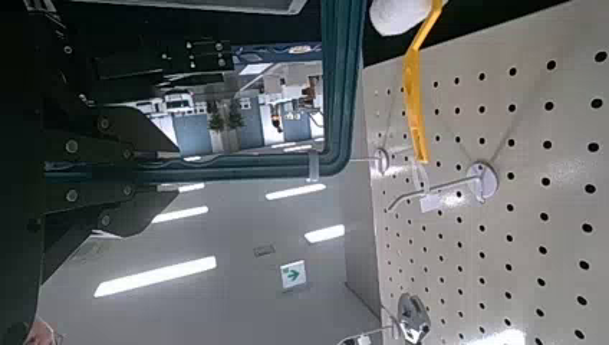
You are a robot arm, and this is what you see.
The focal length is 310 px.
distance from camera to the spot at x=206, y=269: 2733mm.
the spot at x=533, y=246 depth value: 257mm.
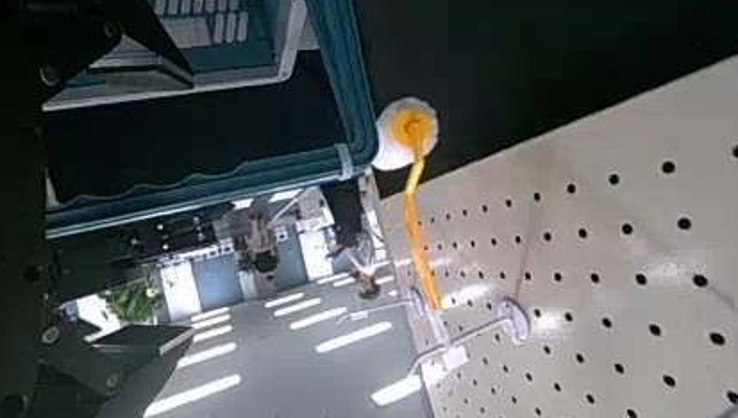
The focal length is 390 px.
distance from camera to the spot at x=394, y=122: 267mm.
the spot at x=494, y=397 depth value: 367mm.
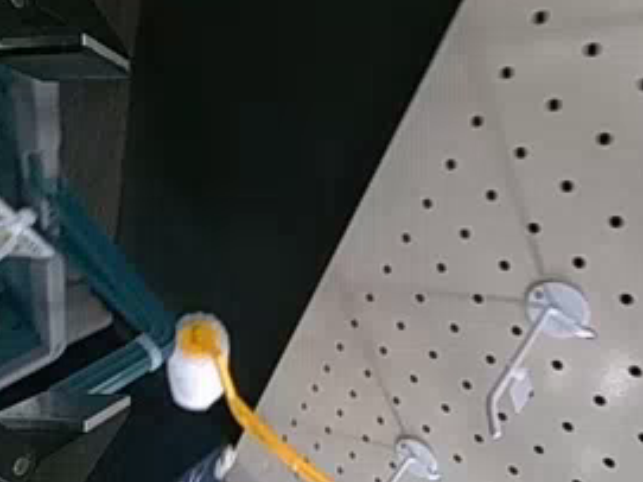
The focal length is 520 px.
distance from camera to the teal handle at x=98, y=259: 281mm.
the spot at x=425, y=416 depth value: 359mm.
